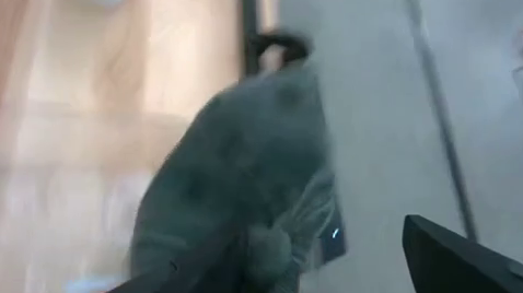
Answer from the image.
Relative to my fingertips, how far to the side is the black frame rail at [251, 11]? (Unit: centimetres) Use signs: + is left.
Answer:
5.8
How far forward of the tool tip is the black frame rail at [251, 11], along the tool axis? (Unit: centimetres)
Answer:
33.7
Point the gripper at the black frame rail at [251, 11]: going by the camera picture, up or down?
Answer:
up
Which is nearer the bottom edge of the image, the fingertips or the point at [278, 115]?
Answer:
the fingertips
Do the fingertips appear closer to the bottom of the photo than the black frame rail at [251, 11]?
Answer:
yes
